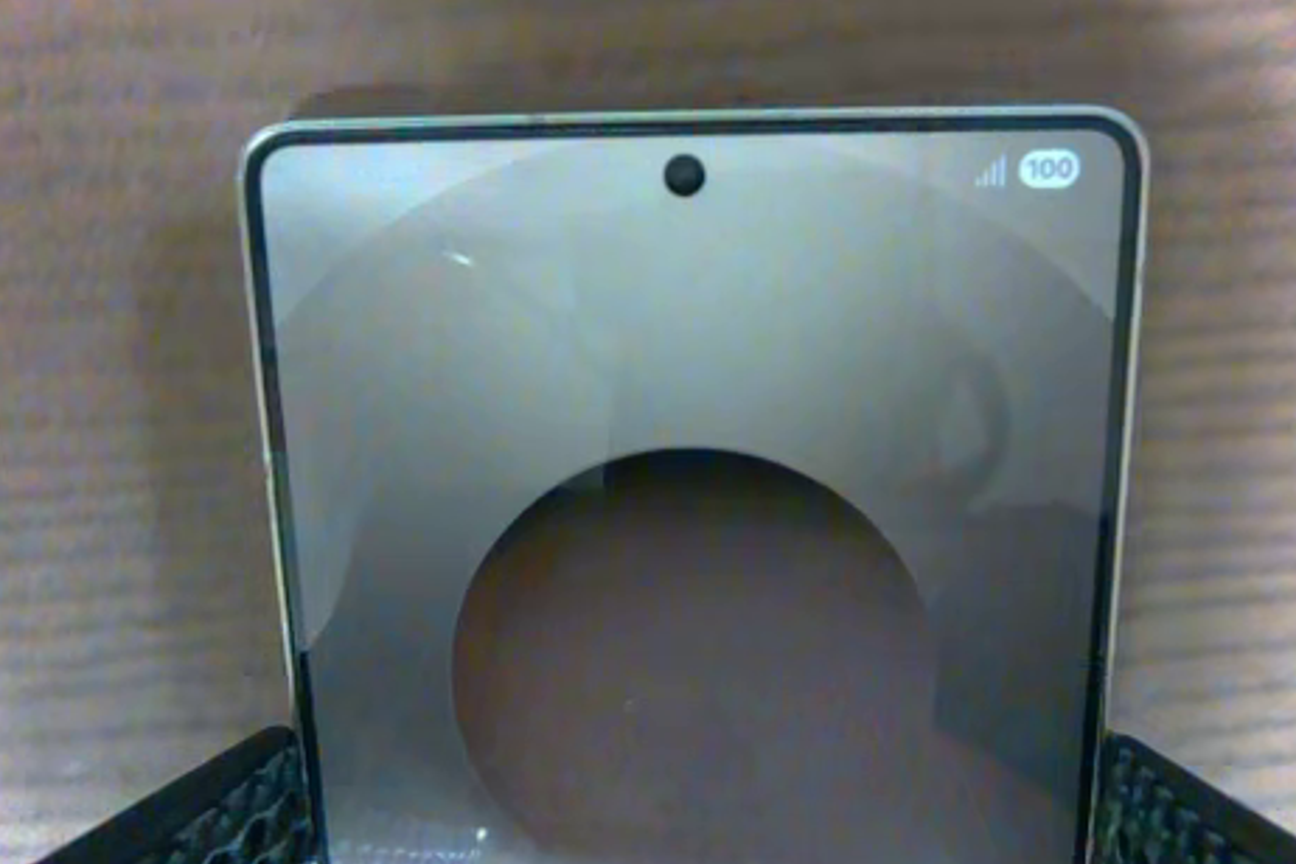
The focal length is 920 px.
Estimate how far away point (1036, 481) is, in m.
0.083
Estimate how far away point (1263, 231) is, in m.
0.091
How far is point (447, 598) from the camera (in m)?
0.083
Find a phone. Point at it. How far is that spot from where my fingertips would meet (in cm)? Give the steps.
Where the fingertips would meet: at (691, 786), depth ~ 9.5 cm
Phone: at (697, 360), depth ~ 7.9 cm
Ahead = object depth - fingertip depth = 7.9 - 9.5 = -1.6 cm
Right of the fingertips ~ 0.1 cm
Down from the fingertips ~ -4.3 cm
Straight-line distance = sqrt(ahead**2 + right**2 + down**2) = sqrt((-1.6)**2 + 0.1**2 + (-4.3)**2) = 4.6 cm
